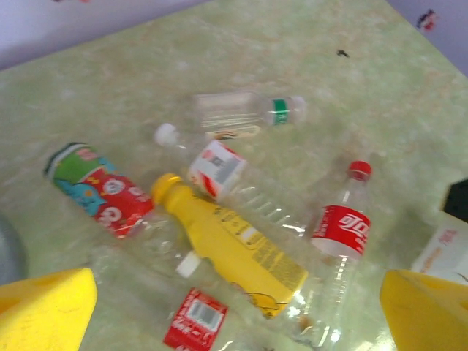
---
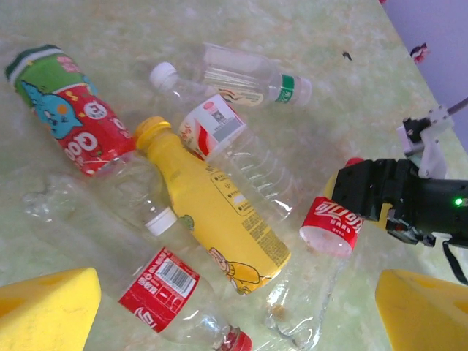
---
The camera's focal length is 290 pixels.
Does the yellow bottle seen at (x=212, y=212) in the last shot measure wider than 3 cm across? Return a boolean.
True
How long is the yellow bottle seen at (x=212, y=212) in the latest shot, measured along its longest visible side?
21 cm or so.
